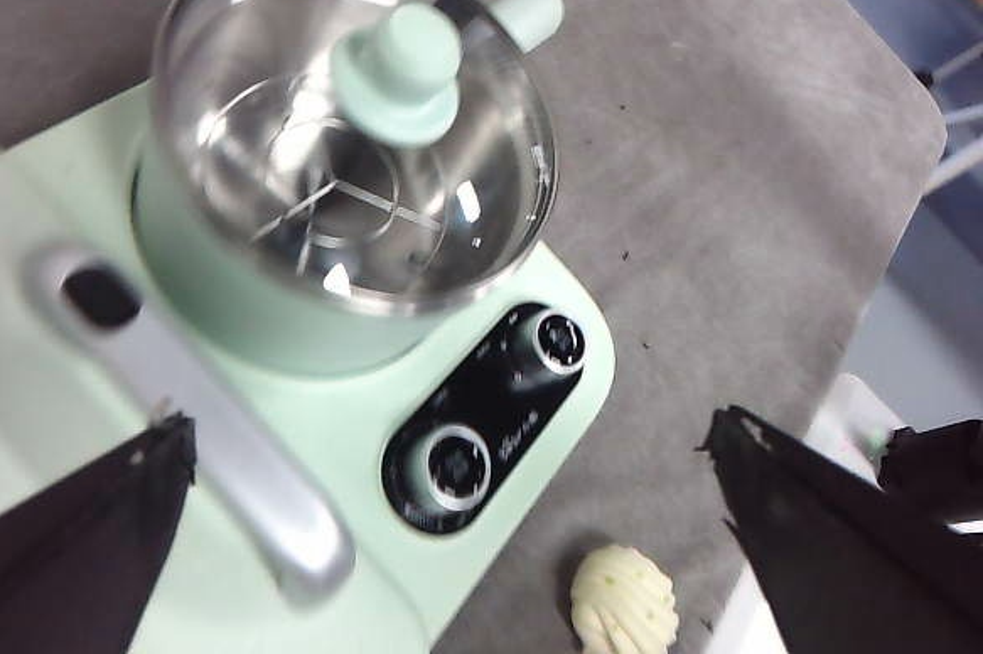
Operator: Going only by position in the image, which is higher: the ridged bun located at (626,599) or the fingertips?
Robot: the fingertips
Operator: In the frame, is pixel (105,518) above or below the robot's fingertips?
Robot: below
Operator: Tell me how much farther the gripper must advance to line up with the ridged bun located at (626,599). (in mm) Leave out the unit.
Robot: 191
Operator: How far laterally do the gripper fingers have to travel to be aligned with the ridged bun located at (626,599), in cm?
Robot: right 8.3
